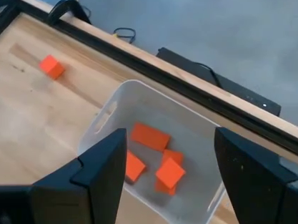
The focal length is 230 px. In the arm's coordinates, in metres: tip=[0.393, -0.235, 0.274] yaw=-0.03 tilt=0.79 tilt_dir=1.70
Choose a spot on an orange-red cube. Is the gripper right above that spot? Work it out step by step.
Orange-red cube: pixel (51, 66)
Where the gripper would land: (186, 180)
Gap right in the picture ≈ -0.243 m
Gap up in the picture ≈ 0.202 m
Picture right, in the arm's axes = (cos(yaw), sin(yaw)) = (cos(-0.03), sin(-0.03)) = (1.000, -0.030)
Picture up, in the arm's axes = (-sin(yaw), cos(yaw)) = (0.030, 1.000)
Move = gap right × picture right + gap up × picture up = -0.243 × (1.000, -0.030) + 0.202 × (0.030, 1.000) = (-0.237, 0.209) m
Target = tip + move = (0.393, -0.235) + (-0.237, 0.209) = (0.156, -0.026) m
Distance to move = √((-0.237)² + 0.209²) = 0.316 m
Lined up (within 0.02 m)? 0.316 ≥ 0.02, so no
